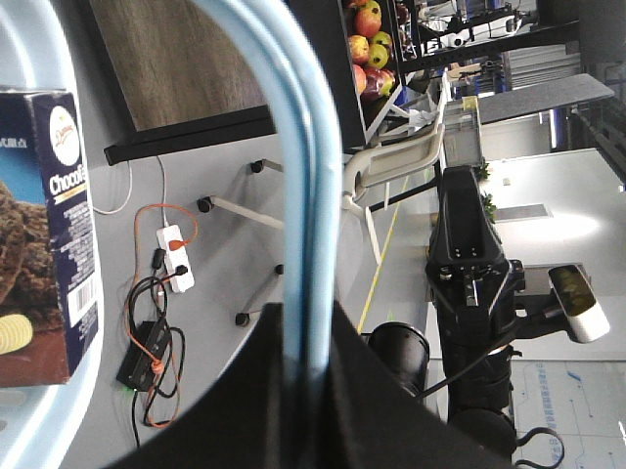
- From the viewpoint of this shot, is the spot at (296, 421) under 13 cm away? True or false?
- true
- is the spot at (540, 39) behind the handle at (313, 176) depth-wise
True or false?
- true
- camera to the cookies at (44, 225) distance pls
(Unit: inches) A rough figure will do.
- The depth is 8 in.
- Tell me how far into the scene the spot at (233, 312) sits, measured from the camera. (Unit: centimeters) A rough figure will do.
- 190 cm, roughly.
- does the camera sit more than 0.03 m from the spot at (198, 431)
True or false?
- true
